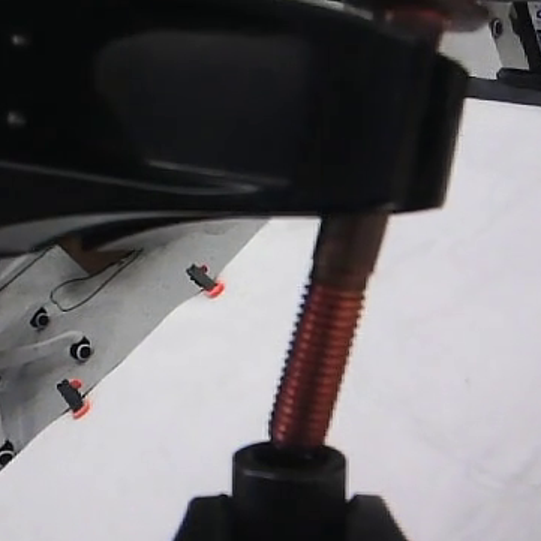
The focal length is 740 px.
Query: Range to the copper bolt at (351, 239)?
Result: About 4.0 in
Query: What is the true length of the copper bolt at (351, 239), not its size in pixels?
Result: About 1.4 in
